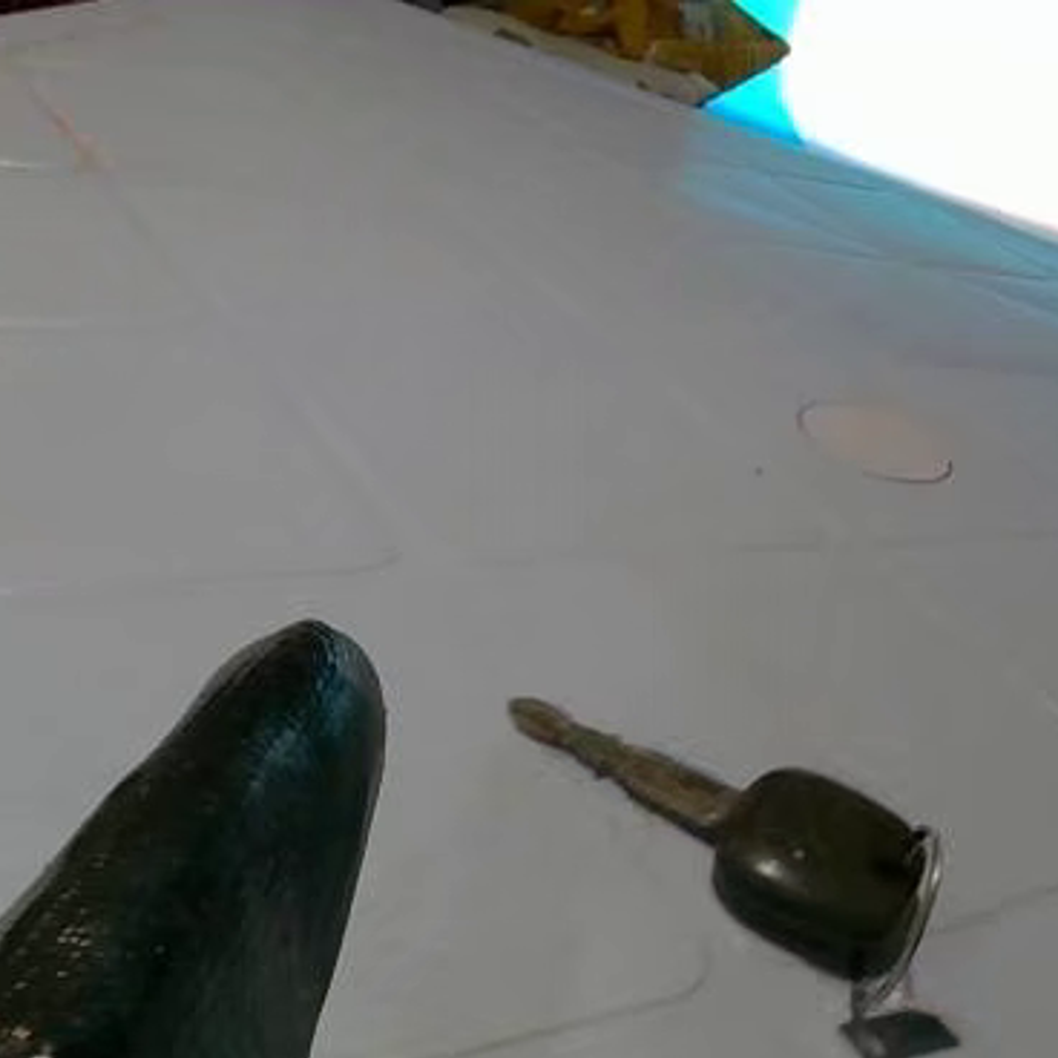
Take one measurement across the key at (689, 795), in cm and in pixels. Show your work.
Physical size ≈ 7.6 cm
Edge pixels: (517, 699), (915, 923)
Apparent size = sqrt((915 - 517)^2 + (923 - 699)^2) = 457 px
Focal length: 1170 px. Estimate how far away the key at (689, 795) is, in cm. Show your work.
Depth = focal length * physical size / apparent size = 1170 * 7.6 / 457 = 19.5 cm
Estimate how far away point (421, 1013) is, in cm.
15.3
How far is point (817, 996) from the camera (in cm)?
17.3
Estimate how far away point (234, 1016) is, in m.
0.07
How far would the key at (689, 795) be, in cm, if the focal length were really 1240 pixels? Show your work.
Depth = focal length * physical size / apparent size = 1240 * 7.6 / 457 = 20.6 cm
